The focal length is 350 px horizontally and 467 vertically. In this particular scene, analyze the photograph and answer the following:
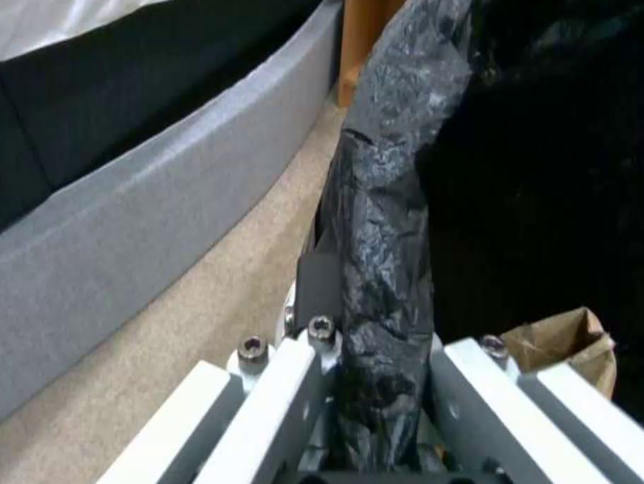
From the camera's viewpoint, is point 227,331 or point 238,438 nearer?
point 238,438

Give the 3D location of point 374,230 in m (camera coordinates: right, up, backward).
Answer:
(0.015, 0.002, -0.097)

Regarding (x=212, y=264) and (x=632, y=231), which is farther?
(x=212, y=264)

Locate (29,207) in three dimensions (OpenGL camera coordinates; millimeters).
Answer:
(-346, 31, -396)

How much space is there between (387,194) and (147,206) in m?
0.483

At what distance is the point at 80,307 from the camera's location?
0.464 m

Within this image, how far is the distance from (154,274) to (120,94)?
0.209 m

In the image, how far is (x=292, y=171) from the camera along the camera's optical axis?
786 millimetres

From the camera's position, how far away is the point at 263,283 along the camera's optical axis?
60.3 centimetres

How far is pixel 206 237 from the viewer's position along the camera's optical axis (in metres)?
0.617

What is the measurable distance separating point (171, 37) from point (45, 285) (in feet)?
0.977

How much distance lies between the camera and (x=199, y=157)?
547 mm

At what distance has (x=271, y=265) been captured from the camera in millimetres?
627

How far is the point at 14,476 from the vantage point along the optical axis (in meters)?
0.407

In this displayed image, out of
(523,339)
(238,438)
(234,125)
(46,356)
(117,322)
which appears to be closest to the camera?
(238,438)

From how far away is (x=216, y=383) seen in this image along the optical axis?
0.080m

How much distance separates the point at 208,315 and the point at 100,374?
163 mm

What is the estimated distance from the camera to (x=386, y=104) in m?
0.107

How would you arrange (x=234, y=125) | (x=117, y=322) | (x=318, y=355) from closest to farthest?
(x=318, y=355) → (x=117, y=322) → (x=234, y=125)

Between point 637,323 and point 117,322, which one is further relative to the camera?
point 117,322

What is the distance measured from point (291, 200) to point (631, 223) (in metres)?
0.593

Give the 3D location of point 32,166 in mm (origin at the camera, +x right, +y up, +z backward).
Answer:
(-335, 65, -388)

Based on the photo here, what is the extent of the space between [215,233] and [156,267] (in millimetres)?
120
